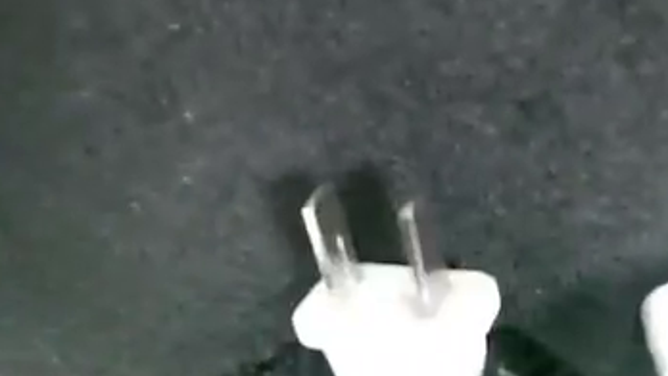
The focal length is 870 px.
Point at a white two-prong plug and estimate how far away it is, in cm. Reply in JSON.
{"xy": [402, 329], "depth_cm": 11.2}
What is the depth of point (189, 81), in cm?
10.7
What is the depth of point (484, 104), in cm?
10.6
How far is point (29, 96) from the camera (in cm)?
10.9
